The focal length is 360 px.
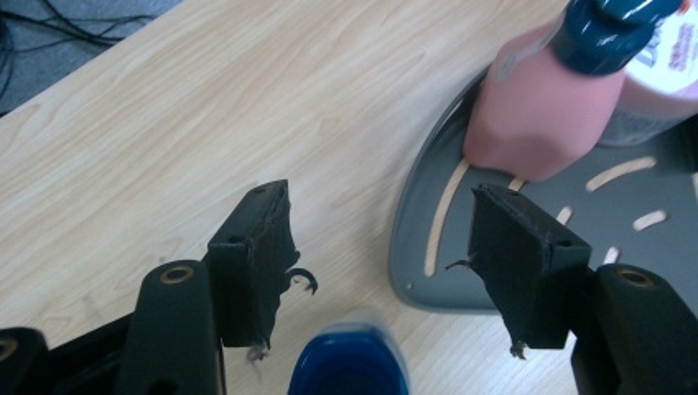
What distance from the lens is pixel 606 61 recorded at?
15.7 cm

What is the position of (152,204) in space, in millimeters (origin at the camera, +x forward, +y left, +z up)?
(286, 158, -6)

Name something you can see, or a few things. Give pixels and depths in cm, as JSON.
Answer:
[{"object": "pink bottle", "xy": [544, 106], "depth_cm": 18.4}]

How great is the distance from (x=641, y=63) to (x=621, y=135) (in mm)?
58

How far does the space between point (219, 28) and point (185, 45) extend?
35 mm

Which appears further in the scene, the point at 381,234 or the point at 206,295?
the point at 381,234

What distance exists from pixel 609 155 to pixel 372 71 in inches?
7.74

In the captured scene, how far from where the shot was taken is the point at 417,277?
25.6 centimetres

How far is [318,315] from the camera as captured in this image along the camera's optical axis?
0.836 ft

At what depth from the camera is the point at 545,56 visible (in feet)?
0.569

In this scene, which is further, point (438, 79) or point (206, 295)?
point (438, 79)

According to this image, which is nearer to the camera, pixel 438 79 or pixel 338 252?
pixel 338 252

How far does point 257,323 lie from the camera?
78mm

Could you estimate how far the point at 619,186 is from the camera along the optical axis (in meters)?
0.263

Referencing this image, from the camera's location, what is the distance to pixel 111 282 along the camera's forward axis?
271 mm

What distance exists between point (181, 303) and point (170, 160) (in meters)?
0.267

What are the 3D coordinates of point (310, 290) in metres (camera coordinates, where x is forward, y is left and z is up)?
(0.260, 0.028, -0.067)

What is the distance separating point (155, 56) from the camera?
32.4 centimetres
